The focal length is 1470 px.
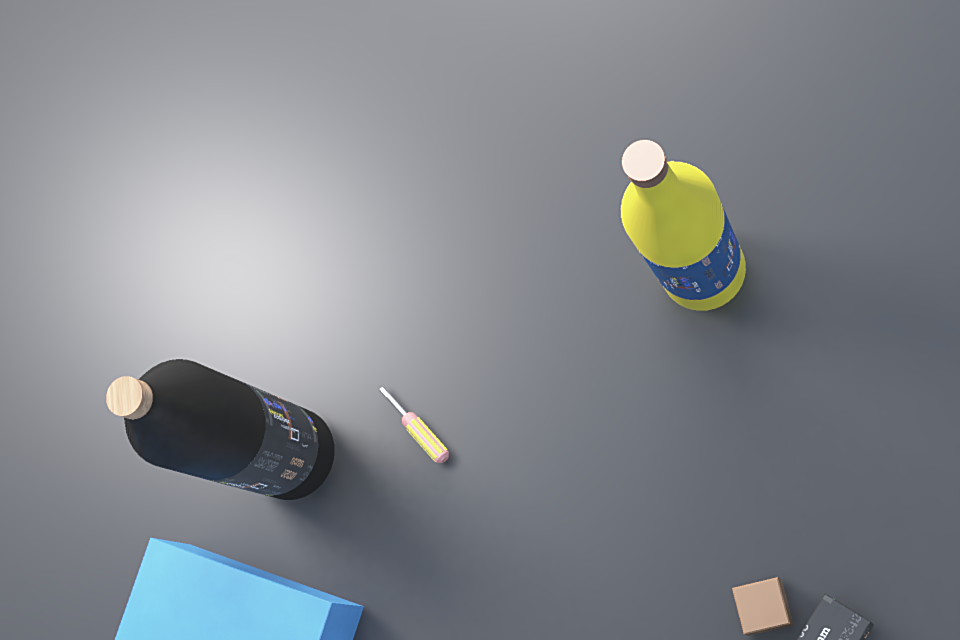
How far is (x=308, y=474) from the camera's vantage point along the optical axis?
133.6 cm

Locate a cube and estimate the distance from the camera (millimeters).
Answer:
(762, 606), 1200 millimeters

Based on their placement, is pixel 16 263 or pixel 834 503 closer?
pixel 834 503

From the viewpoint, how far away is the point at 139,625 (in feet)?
4.29

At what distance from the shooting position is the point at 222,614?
128.8 cm

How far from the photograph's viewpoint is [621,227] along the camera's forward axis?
1347mm

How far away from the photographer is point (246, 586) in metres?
1.29

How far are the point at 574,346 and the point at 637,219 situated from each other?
0.789 feet

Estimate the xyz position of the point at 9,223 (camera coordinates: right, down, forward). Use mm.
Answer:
(-491, -101, 1537)

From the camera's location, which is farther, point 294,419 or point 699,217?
point 294,419

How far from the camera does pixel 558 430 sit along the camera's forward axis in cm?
132.1

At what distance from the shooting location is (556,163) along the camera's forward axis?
1379 mm

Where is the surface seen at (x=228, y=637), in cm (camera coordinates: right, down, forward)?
(-21.9, 27.6, 128.2)

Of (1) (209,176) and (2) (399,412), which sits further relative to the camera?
(1) (209,176)

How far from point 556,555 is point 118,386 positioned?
42.0 cm

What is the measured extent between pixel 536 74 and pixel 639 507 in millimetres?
424

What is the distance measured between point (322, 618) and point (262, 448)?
158mm

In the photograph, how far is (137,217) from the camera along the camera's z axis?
4.904ft
